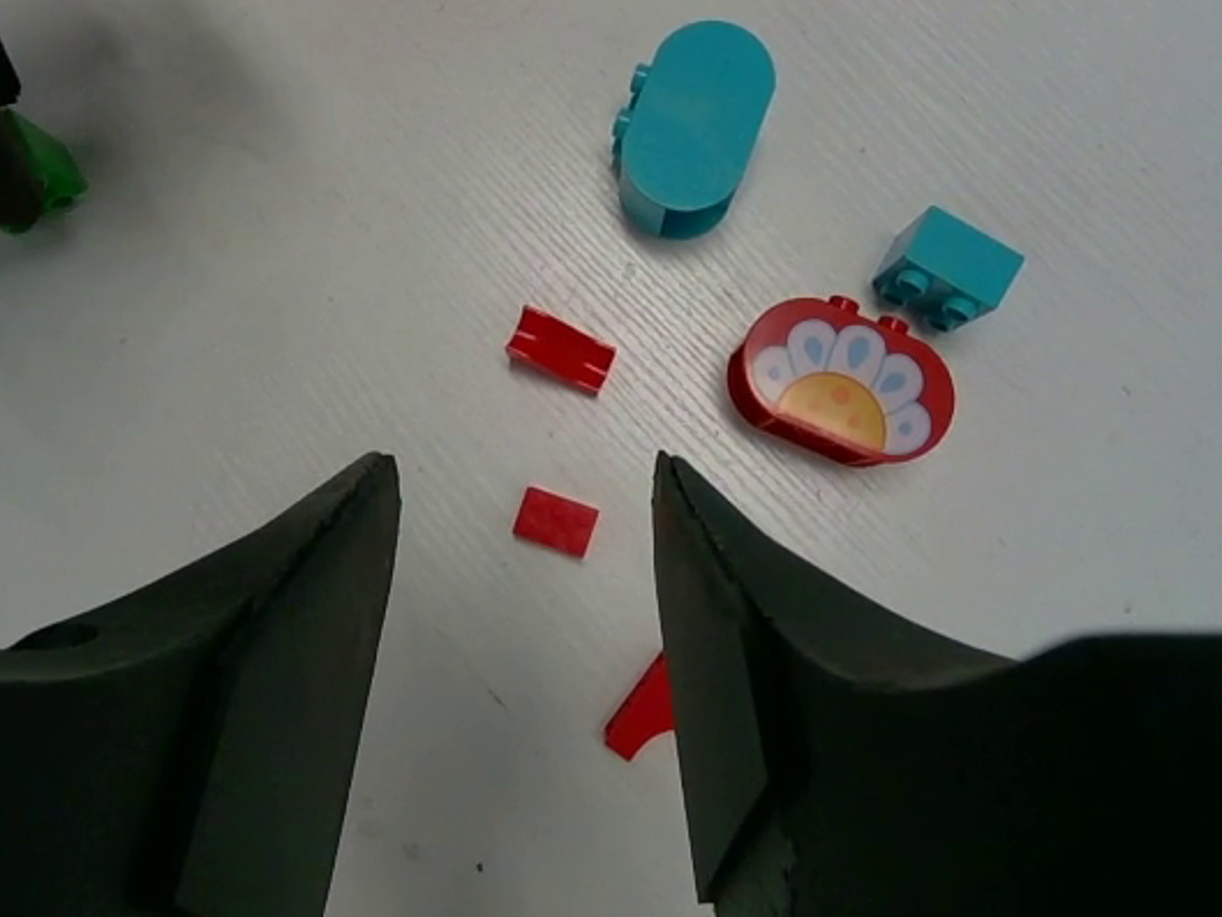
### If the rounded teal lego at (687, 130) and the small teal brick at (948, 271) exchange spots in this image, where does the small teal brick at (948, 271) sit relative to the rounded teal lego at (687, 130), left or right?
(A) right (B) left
B

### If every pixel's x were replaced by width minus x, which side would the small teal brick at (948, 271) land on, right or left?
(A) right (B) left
B

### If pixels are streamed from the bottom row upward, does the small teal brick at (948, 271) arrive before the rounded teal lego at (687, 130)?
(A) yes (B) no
A

